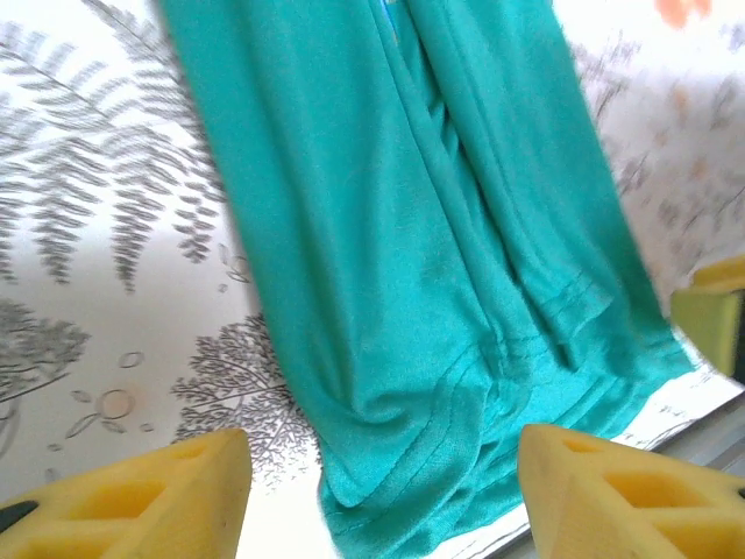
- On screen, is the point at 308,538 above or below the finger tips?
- The point at 308,538 appears below the finger tips in the camera image.
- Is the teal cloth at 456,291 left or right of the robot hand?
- Pretty sure it's right.
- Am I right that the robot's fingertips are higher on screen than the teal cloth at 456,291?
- No.
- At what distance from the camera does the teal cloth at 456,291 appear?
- Its depth is about 18.3 cm.
